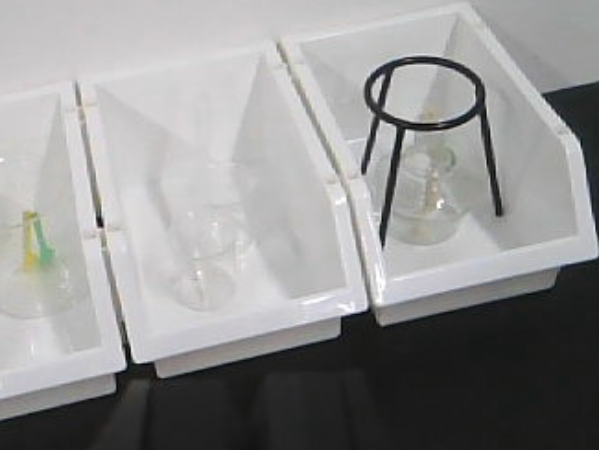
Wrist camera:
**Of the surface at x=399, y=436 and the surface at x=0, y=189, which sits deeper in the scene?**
surface at x=0, y=189

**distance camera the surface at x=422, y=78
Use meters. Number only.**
0.660

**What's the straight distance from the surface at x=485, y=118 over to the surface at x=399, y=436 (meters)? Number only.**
0.226

